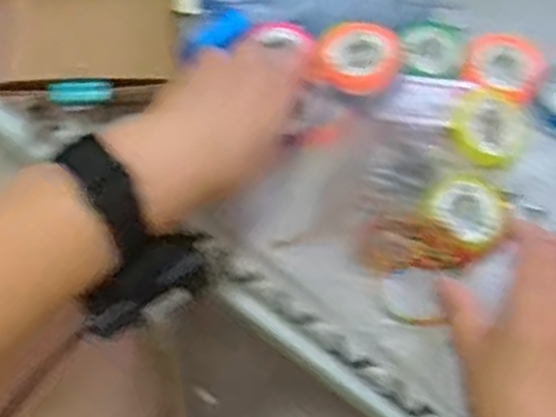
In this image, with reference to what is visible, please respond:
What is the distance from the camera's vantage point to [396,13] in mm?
575

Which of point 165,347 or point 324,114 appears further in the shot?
point 165,347

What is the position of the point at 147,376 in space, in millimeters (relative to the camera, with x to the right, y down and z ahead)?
(-138, 178, 801)

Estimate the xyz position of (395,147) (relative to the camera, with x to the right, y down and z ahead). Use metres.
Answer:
(0.075, -0.040, 0.497)

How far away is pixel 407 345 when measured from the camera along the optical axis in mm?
478

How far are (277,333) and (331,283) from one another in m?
0.047

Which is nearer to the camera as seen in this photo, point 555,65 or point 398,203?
point 398,203

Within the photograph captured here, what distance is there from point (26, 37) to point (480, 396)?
381mm

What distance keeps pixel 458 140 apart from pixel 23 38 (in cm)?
31.0

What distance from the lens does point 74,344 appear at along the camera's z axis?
405mm

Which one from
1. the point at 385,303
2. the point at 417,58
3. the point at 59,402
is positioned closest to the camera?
the point at 385,303

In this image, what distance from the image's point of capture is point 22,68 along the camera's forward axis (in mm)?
524

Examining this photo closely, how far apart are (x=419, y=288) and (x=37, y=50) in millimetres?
309

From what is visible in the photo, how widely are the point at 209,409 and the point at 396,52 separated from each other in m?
0.475

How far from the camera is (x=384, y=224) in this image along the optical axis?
0.487 metres

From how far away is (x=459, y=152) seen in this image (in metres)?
0.502

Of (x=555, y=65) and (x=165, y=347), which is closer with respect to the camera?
(x=555, y=65)

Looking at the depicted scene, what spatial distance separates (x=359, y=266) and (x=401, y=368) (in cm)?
6.7

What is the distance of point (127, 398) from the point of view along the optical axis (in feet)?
2.610

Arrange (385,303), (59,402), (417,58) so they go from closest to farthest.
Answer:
(385,303)
(417,58)
(59,402)

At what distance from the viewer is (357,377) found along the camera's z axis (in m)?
0.483

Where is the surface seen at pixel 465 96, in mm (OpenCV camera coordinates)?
(126, -76, 522)

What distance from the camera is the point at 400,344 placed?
18.87 inches
